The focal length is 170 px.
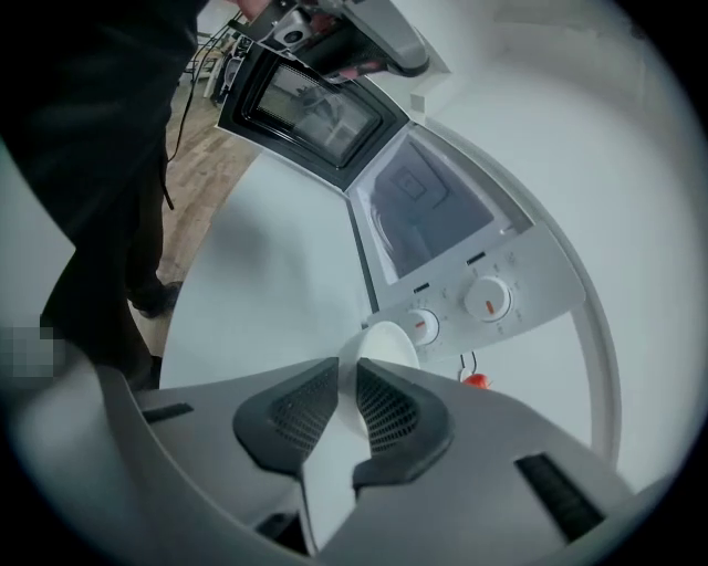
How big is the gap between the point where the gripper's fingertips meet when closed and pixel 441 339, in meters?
0.11

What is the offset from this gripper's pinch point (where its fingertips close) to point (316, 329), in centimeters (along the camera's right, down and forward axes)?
(-3.9, 1.1, 9.7)

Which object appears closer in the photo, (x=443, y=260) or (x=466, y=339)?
(x=466, y=339)

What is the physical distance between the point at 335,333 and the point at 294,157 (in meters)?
0.38

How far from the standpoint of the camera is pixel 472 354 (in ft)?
1.86

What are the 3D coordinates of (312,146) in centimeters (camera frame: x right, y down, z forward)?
(-9.0, -29.6, 30.8)

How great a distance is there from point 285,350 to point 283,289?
0.246 ft

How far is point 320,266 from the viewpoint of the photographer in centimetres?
25.7

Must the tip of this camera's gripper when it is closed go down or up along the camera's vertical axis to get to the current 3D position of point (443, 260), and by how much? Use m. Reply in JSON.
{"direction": "up", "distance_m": 0.078}

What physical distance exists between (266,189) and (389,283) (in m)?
0.27

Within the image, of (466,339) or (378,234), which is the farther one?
(378,234)

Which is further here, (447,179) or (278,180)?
(278,180)

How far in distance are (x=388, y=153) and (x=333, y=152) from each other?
0.414 ft

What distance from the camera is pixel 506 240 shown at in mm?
143

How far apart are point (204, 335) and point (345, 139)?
1.396 ft

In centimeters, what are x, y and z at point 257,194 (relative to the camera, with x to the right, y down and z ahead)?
(-15.8, -14.2, 23.6)

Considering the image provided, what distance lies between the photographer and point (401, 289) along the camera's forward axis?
246mm

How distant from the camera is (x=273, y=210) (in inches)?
9.63

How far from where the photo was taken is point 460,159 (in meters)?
0.19

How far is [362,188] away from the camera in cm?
39.4

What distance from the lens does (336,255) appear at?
29.4cm

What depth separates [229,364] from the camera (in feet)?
0.41

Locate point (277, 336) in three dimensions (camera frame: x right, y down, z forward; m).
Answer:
(-0.083, 0.062, 0.167)

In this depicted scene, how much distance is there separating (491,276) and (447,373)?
0.35 metres

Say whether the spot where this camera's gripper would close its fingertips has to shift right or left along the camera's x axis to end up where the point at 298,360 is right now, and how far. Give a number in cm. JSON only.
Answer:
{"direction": "left", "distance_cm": 5.4}

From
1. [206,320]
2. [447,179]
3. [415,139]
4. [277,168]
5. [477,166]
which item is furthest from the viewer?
[277,168]

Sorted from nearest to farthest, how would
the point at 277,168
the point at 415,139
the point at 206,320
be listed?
the point at 206,320 → the point at 415,139 → the point at 277,168
